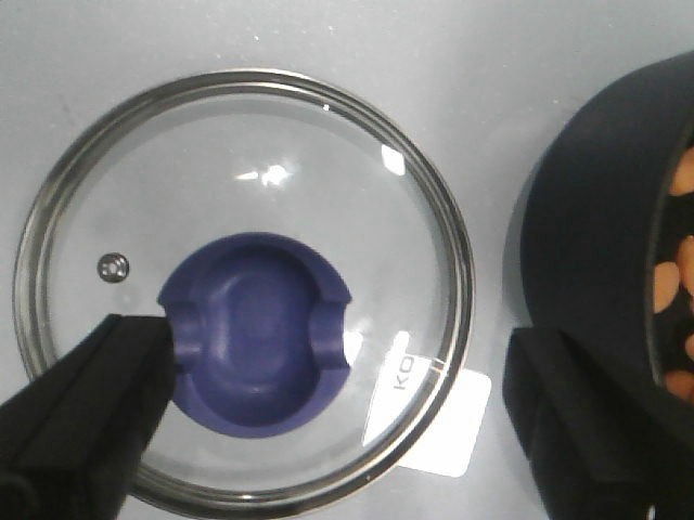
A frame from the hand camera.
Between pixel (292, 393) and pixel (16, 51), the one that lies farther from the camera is pixel (16, 51).
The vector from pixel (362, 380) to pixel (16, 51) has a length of 0.184m.
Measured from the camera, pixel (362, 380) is 0.226m away.
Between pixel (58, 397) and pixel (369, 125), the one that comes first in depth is pixel (58, 397).
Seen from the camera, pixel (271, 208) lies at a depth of 0.215m.
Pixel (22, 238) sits 0.201m from the camera.
